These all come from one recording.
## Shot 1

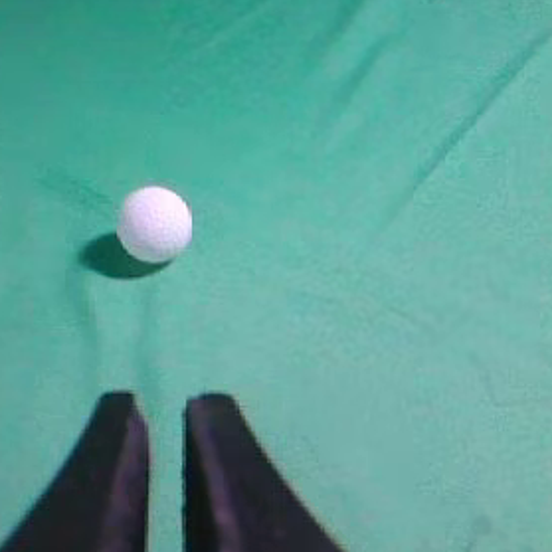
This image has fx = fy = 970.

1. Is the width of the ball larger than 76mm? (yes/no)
No
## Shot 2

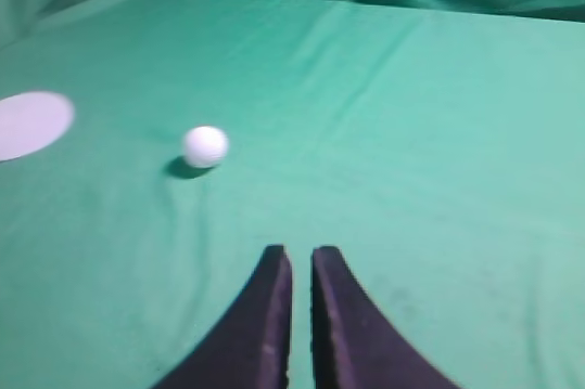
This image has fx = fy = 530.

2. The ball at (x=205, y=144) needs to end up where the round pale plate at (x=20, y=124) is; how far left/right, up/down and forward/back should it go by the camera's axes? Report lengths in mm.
241mm to the left, 20mm up, 132mm forward
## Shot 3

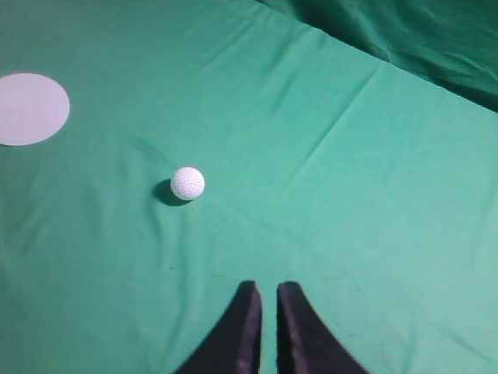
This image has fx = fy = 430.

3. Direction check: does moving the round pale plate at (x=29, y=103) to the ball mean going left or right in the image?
Right
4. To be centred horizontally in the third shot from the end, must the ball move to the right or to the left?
Right
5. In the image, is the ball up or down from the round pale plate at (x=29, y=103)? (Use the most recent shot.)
Down
